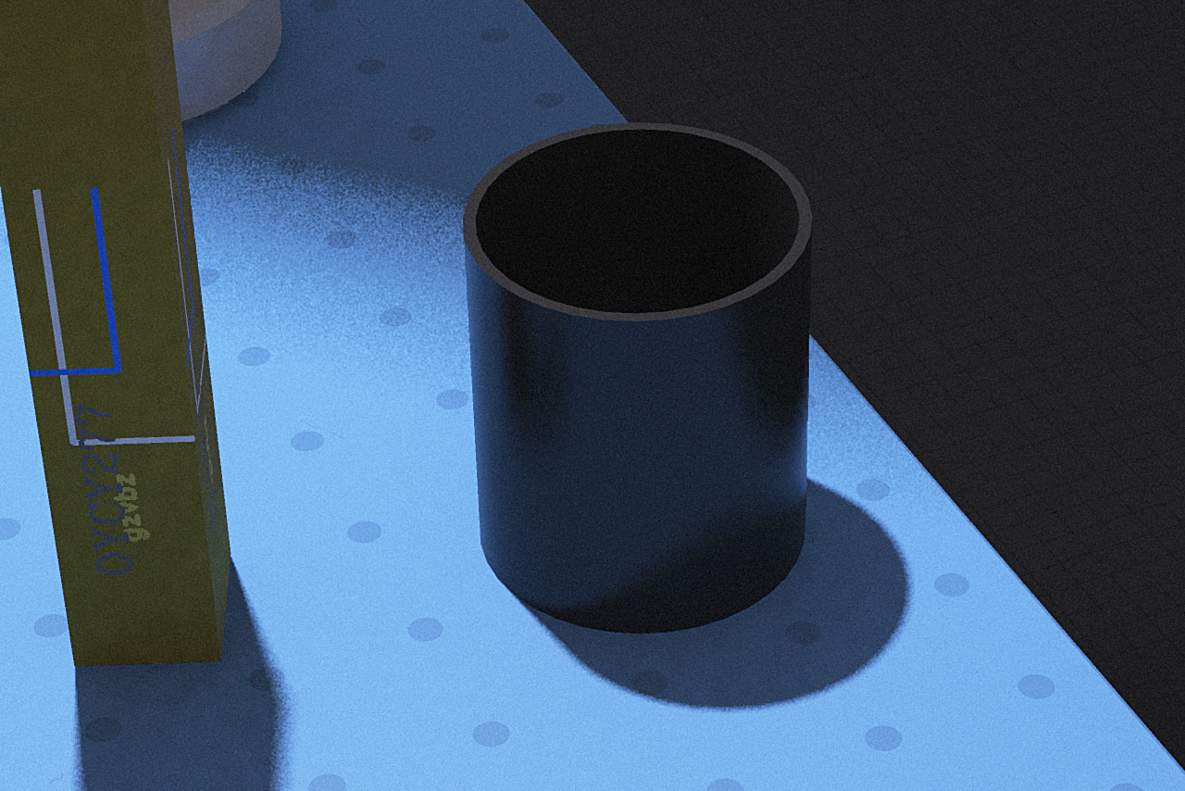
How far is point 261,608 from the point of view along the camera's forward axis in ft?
2.74

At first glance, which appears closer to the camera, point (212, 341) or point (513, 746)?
point (513, 746)

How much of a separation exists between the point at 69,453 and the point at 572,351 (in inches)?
4.65

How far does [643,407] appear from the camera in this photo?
2.564 feet

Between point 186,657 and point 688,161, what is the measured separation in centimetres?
17.2

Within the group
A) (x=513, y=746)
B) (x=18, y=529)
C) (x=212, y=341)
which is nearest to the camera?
(x=513, y=746)

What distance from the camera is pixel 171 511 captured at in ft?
2.59

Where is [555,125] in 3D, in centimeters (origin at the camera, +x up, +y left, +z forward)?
(8.0, 1.1, 100.5)

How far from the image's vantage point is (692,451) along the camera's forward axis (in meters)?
0.79

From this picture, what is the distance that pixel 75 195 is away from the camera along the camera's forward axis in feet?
2.41

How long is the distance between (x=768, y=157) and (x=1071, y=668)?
0.468 ft

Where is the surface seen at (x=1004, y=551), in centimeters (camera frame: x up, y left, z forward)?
(-9.6, -25.4, 208.4)

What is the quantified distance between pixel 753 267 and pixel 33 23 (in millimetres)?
209

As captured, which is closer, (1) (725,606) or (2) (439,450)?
(1) (725,606)

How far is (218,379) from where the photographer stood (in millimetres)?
909

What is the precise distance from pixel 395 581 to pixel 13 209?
156 mm

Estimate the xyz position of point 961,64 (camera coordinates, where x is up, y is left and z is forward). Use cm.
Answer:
(24.8, -27.6, 253.1)

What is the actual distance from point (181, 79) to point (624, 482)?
26.4 cm

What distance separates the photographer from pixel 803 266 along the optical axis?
2.590 feet

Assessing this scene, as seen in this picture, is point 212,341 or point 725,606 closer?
point 725,606

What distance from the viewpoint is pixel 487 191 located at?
2.660 feet

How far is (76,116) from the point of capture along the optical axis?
28.44 inches

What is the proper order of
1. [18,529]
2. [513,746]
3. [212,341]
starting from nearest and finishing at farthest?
[513,746]
[18,529]
[212,341]
